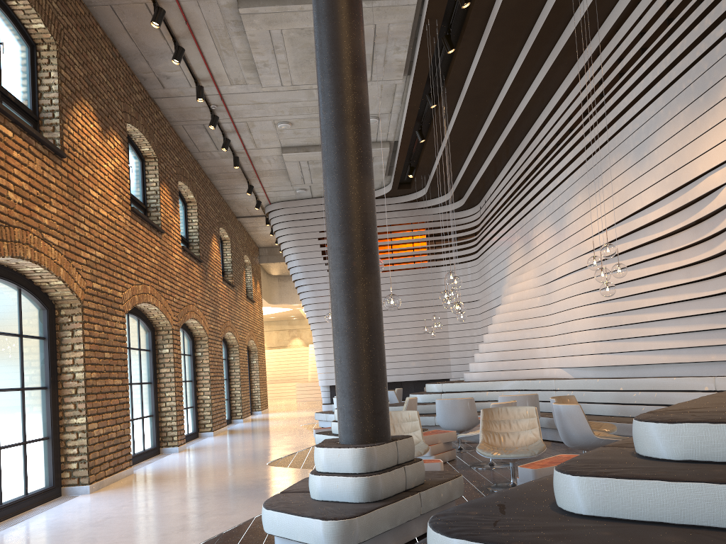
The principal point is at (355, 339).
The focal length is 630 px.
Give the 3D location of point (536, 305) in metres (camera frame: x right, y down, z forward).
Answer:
(3.17, -0.60, 10.99)

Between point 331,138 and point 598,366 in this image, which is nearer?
point 331,138

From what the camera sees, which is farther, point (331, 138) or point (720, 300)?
point (720, 300)

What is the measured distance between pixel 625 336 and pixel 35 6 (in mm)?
8010

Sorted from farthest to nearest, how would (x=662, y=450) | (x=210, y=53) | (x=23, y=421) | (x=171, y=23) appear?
(x=210, y=53) > (x=171, y=23) > (x=23, y=421) > (x=662, y=450)

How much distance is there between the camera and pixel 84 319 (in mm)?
7401

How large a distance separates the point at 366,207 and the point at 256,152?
9.98 metres

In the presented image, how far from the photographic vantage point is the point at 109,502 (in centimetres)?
661

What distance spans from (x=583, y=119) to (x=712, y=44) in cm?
351

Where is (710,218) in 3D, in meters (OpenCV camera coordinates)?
(3.50, -1.20, 6.18)

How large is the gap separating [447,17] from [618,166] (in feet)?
10.7

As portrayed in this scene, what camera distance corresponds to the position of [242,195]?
1678 centimetres

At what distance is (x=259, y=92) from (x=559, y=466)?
969cm

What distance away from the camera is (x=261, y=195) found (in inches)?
665

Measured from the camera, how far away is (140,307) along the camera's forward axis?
10.3 meters

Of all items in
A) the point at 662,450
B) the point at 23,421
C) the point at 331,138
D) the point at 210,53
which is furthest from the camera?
the point at 210,53

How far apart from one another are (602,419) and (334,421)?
367 centimetres

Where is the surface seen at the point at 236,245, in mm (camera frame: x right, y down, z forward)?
(-3541, -2797, 18553)

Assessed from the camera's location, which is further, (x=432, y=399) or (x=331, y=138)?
(x=432, y=399)

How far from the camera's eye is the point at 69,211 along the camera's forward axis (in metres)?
7.17

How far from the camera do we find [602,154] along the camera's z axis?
8119 millimetres

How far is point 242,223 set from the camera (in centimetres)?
1972

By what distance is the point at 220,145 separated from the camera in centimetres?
1311
